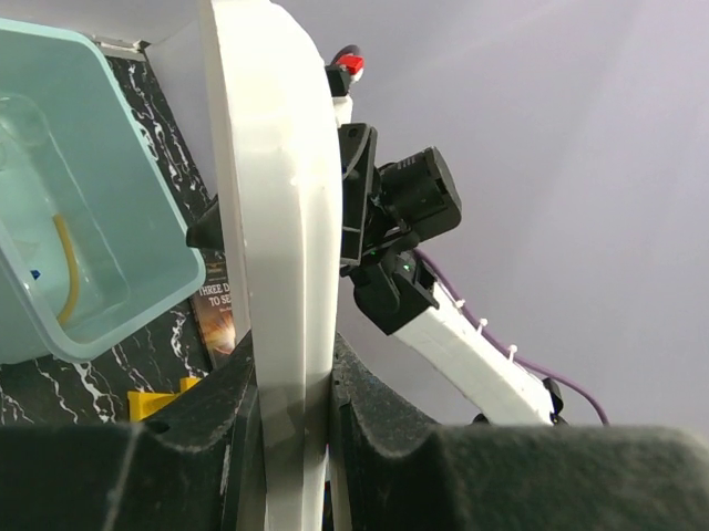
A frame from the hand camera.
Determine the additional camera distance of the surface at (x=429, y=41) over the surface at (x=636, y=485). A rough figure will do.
694 millimetres.

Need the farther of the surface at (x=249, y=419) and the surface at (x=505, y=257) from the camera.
The surface at (x=505, y=257).

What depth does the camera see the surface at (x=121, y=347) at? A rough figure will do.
559 millimetres.

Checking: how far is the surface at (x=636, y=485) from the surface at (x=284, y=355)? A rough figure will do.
65 millimetres.

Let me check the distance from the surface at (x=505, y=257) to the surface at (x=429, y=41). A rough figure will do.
347 millimetres.

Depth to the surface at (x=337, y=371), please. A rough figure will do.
100 millimetres.

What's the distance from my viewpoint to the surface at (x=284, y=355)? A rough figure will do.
89 millimetres.

